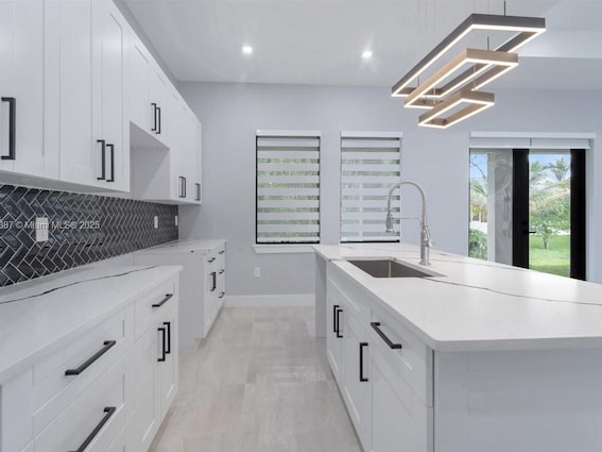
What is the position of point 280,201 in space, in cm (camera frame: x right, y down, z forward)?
(-26, -32, 460)

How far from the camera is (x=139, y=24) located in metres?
3.16

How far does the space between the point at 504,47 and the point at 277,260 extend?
10.9 ft

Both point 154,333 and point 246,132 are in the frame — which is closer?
point 154,333

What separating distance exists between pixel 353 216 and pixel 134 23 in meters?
3.12

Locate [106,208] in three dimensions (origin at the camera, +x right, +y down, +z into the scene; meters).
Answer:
(-1.39, -0.12, 2.56)

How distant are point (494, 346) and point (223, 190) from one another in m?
4.04

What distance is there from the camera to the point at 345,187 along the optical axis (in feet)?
15.4

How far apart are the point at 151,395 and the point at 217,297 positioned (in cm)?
214

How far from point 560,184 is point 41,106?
595 cm

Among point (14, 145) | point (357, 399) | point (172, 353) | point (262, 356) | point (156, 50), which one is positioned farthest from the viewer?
point (156, 50)

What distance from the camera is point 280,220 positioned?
461cm

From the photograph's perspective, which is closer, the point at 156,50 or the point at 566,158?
the point at 156,50

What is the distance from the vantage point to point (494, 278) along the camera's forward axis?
1.58 meters

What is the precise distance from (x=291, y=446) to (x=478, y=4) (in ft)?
11.3

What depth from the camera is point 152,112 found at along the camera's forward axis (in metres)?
2.47

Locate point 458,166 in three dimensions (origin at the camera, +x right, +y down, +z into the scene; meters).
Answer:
(2.11, -0.80, 4.74)

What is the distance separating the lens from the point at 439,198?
475 centimetres

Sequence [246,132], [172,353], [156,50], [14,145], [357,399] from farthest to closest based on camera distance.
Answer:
[246,132] → [156,50] → [172,353] → [357,399] → [14,145]

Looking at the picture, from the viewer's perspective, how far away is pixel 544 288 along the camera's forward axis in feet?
4.41

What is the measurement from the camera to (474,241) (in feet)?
16.5

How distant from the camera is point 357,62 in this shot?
393cm

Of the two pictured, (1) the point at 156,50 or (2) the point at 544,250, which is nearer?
(1) the point at 156,50
